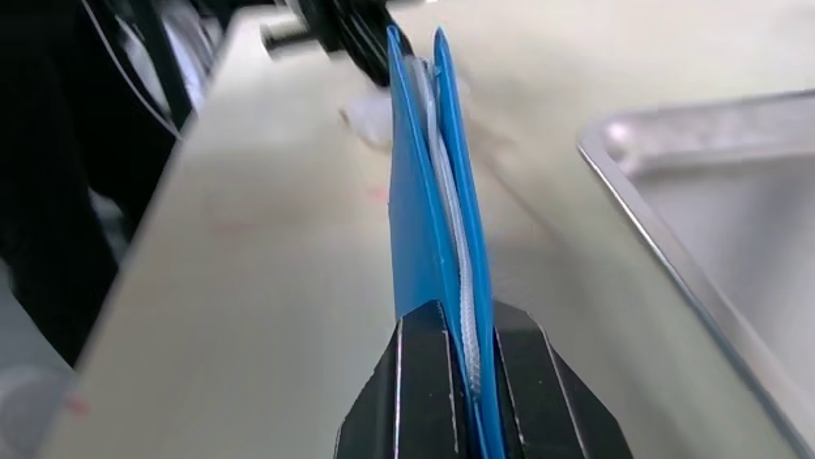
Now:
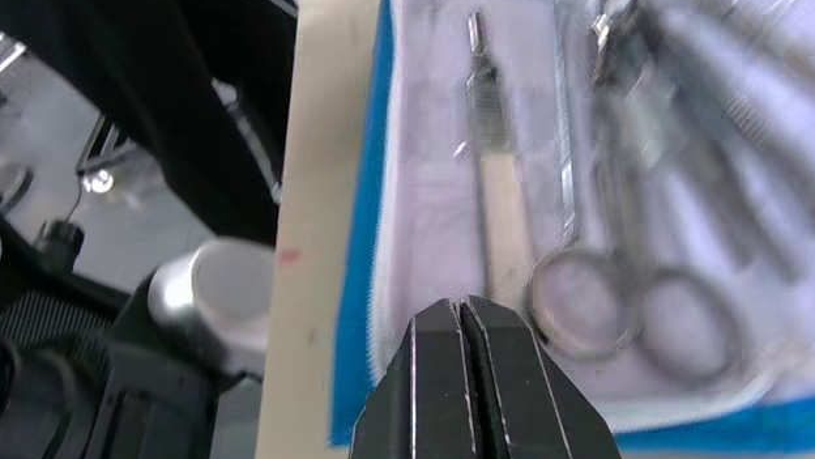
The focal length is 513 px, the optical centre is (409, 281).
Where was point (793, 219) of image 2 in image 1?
hidden
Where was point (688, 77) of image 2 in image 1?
hidden
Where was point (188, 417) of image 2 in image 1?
out of view
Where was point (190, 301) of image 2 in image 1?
out of view
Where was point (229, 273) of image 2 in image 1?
[45, 406]
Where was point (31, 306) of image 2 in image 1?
out of view
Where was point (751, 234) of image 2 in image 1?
hidden
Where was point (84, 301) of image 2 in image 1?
out of view
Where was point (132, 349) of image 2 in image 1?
out of view
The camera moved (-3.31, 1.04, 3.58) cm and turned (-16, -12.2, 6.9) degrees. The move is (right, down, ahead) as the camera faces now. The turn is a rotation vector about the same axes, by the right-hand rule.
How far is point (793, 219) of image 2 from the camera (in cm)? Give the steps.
Match in image 1: hidden, so can't triangulate
Depth ~ 10.1 cm
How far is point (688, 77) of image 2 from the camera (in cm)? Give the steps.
Match in image 1: hidden, so can't triangulate
Depth ~ 12.7 cm
